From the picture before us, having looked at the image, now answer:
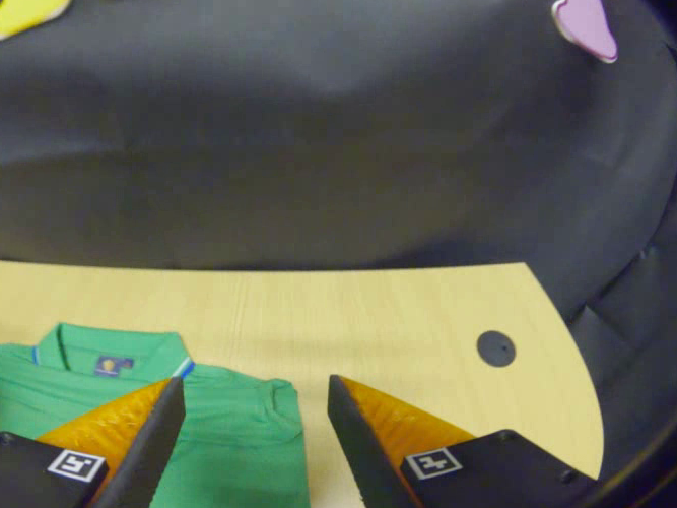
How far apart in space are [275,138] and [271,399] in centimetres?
26.1

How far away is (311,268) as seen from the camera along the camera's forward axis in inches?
15.97

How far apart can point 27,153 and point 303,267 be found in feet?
1.184

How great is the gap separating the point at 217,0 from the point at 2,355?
0.455 m

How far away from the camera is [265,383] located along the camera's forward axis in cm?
27.1

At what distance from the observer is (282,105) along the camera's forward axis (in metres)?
0.243

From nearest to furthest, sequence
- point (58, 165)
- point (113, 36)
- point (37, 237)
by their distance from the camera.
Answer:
point (113, 36), point (58, 165), point (37, 237)

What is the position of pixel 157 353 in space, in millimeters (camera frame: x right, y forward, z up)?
(-165, 261, -111)

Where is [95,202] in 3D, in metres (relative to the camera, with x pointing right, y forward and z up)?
(-0.252, 0.270, 0.062)

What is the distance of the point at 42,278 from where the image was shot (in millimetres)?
293

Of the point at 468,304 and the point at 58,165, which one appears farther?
the point at 468,304

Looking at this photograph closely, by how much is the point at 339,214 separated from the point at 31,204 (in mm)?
361

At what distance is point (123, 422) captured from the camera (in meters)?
0.084

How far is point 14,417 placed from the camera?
14.8cm

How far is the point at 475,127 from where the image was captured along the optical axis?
0.938 ft

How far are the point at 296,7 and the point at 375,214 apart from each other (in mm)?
246

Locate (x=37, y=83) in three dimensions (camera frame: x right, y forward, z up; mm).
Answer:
(-265, 161, 187)

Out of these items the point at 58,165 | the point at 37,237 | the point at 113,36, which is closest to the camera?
the point at 113,36

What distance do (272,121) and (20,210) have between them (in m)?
0.326

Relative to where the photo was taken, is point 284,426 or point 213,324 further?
point 213,324

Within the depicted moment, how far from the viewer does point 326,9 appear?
190 mm

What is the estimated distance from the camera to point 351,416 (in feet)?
0.380

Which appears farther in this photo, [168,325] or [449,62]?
[168,325]
